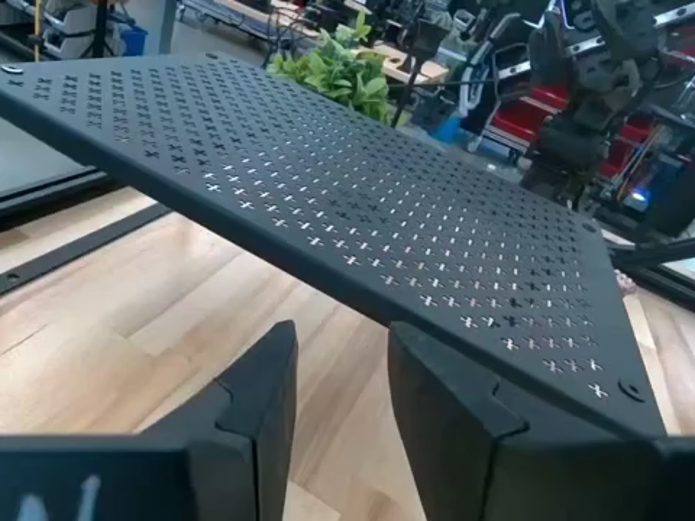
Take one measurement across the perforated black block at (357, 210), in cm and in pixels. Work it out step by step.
Actual size ≈ 31.3 cm
Endpoints: (44, 62), (635, 342)
Size in pixels = √((635 - 44)² + (342 - 62)²) = 654 px
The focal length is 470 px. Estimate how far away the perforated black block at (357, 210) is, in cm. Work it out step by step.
Depth = focal length × actual size / size in pixels = 470 × 31.3 / 654 = 22.5 cm
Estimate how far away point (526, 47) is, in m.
0.504
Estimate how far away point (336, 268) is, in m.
0.175
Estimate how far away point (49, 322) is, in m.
0.282
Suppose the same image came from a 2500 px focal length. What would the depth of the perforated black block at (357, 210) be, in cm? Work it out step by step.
Depth = focal length × actual size / size in pixels = 2500 × 31.3 / 654 = 119.6 cm
